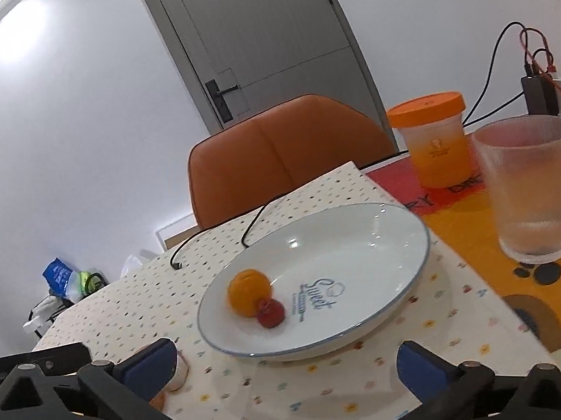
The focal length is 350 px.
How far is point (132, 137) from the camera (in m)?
1.598
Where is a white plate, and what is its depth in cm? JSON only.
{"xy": [372, 232], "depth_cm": 31.8}
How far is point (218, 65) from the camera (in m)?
1.481
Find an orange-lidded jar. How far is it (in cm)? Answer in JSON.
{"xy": [437, 144], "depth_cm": 35.9}
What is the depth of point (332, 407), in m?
0.197
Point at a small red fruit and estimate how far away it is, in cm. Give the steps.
Position in the image: (271, 312)
Opposite edges: (265, 327), (277, 301)
Size in pixels = √((277 - 265)² + (327 - 301)²) = 29 px
Real size ≈ 2.4 cm
Depth = focal length × real size / size in pixels = 350 × 2.4 / 29 = 29.0 cm
